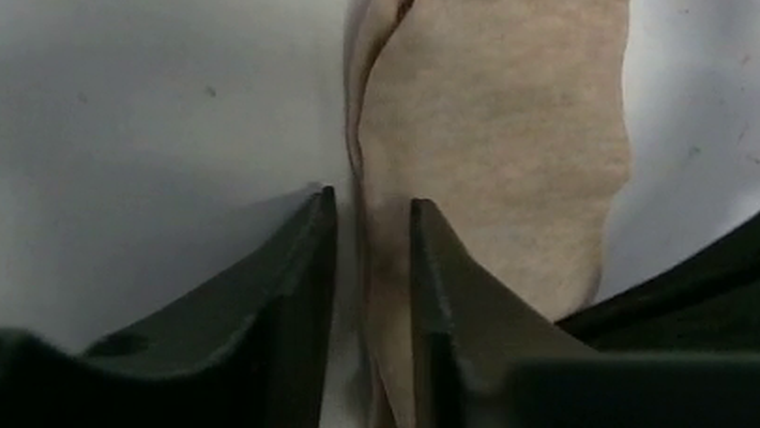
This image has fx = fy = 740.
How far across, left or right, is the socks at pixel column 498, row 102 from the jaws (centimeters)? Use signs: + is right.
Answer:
2.8
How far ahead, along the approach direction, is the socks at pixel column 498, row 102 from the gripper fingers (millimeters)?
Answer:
31
